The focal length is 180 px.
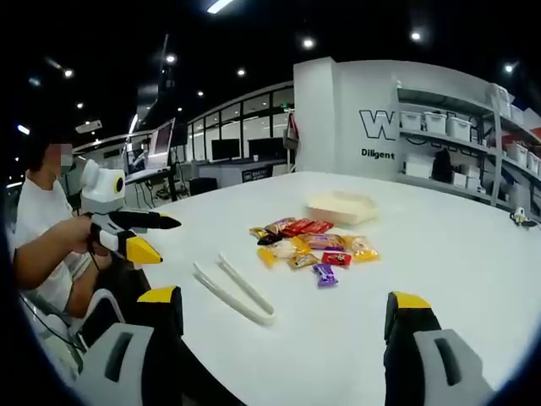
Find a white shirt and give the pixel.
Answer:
(40, 209)

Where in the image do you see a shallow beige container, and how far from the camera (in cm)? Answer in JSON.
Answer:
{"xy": [341, 205], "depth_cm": 49.2}

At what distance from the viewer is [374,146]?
232.2 centimetres

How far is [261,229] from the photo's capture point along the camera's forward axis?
1.180ft

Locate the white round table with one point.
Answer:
(456, 245)

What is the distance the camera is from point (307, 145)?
2.665 meters

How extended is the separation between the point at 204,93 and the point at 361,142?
12.574ft

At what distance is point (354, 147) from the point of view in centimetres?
251.1

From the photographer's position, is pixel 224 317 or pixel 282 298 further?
pixel 282 298

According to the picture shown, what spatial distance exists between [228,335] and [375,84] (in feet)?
10.364

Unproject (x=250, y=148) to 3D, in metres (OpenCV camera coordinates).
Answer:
(-0.602, -1.277, 3.401)

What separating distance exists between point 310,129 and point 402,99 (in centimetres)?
154.2

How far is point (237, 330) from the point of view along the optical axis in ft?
0.497

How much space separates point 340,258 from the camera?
0.256 metres

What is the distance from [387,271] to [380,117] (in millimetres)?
2761

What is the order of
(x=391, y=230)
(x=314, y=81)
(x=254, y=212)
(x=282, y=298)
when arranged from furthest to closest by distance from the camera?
(x=314, y=81) → (x=254, y=212) → (x=391, y=230) → (x=282, y=298)

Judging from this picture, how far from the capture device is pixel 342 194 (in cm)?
54.6

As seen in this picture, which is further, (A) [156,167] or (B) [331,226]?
(A) [156,167]

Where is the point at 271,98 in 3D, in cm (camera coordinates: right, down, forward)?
(-19.5, -251.7, 338.8)

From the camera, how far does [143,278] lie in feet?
0.672
